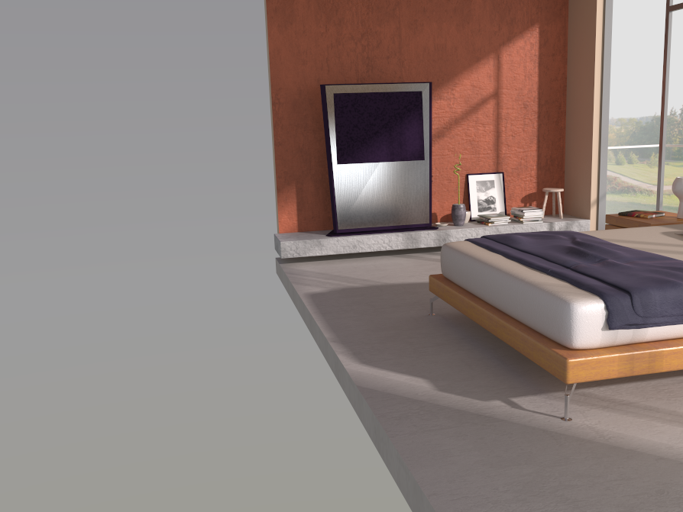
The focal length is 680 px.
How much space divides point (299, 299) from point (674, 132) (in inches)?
800

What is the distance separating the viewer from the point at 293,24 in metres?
7.21

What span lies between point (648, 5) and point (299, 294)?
2077cm

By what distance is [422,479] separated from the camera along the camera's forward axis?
2.74m

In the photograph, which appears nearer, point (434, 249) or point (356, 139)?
point (356, 139)

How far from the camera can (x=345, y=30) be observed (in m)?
7.33

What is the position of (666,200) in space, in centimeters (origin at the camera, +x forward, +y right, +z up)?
(2260, 1092, 187)

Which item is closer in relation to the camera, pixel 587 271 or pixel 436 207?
pixel 587 271

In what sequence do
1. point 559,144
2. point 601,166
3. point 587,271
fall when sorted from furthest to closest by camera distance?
point 559,144, point 601,166, point 587,271

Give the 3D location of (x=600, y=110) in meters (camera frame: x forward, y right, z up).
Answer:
(7.48, 2.88, 1.62)

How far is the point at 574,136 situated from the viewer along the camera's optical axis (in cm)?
787

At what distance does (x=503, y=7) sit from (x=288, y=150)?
9.66ft

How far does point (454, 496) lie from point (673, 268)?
73.9 inches

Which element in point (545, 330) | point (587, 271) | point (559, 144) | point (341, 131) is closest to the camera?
point (545, 330)

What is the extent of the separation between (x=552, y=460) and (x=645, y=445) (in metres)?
0.44

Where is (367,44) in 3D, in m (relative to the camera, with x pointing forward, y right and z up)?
(7.40, 0.29, 2.31)

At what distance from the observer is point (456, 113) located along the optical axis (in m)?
7.74

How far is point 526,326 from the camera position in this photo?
368 cm

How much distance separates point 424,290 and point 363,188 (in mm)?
1757

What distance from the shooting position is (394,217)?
7.31 metres

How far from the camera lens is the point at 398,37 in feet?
24.5

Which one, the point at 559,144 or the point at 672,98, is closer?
the point at 559,144

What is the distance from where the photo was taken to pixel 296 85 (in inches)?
288
